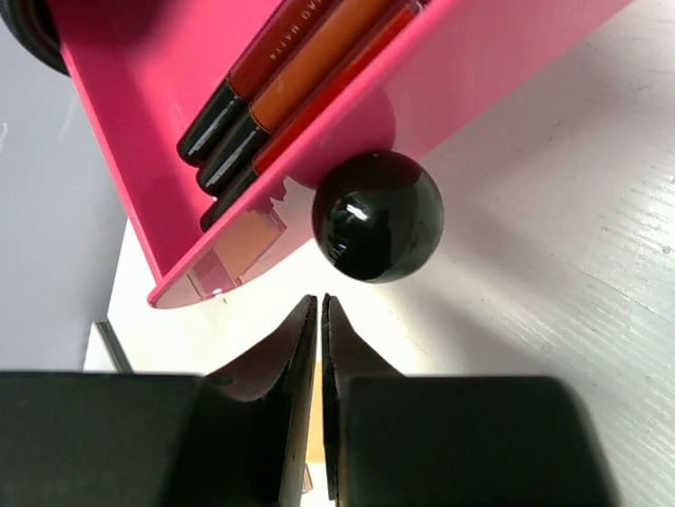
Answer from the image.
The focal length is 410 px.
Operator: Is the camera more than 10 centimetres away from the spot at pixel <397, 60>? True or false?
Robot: false
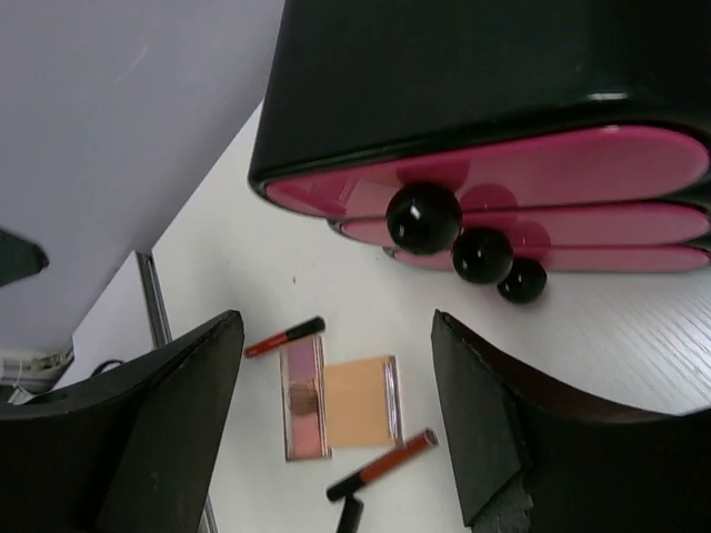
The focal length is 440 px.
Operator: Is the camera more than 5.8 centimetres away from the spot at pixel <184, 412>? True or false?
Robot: true
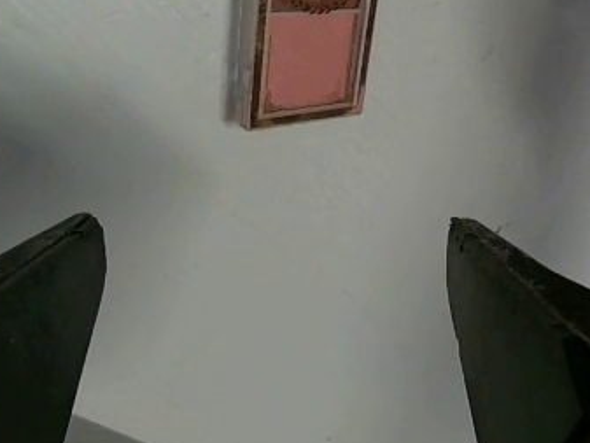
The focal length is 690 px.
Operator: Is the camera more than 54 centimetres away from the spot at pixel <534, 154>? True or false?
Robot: false
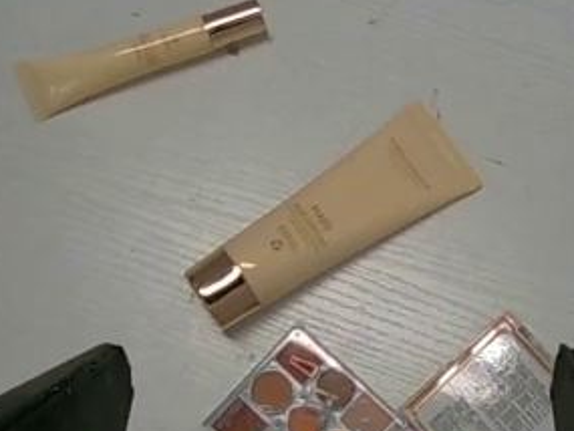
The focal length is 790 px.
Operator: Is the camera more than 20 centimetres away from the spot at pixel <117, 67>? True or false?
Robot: true
